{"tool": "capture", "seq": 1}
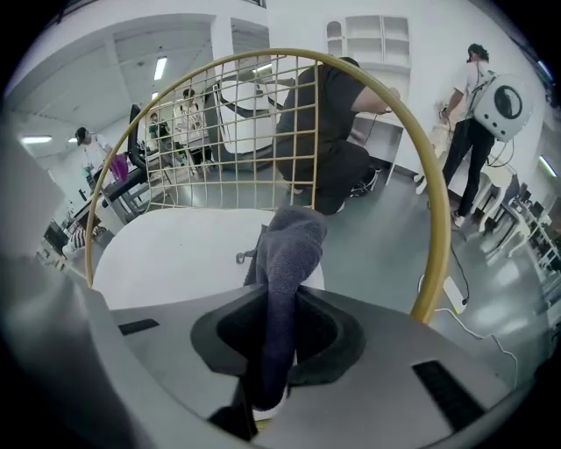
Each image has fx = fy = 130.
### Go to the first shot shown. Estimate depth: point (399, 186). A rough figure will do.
1122 mm

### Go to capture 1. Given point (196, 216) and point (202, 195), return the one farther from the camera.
point (202, 195)

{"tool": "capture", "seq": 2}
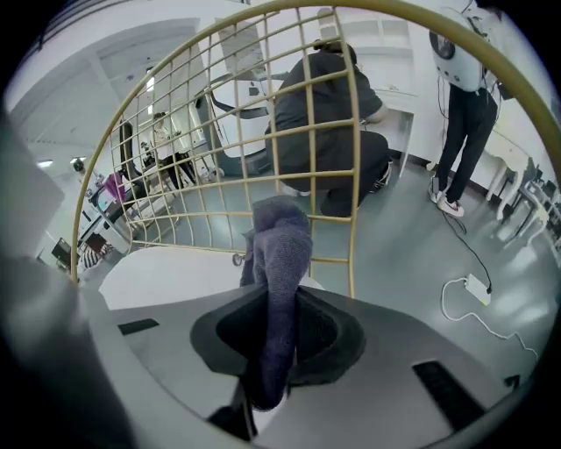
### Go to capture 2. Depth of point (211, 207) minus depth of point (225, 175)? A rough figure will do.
-395 mm

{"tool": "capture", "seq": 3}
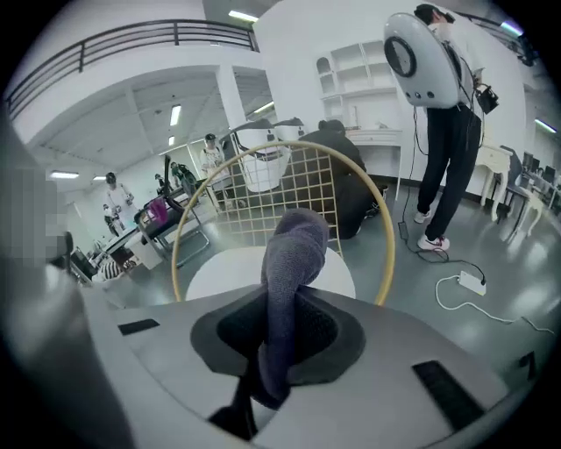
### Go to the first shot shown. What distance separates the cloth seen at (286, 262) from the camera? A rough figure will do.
93 mm

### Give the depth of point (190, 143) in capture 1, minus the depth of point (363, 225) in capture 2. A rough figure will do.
810 mm

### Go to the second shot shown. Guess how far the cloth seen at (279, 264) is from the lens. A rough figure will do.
99 mm

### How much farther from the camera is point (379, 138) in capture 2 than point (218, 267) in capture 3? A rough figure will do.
82 mm

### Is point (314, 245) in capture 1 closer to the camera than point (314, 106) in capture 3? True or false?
true

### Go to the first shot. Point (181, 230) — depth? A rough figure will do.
219 mm

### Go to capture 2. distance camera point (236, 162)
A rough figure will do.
1308 mm

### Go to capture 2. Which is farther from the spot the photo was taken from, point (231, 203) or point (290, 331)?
point (231, 203)

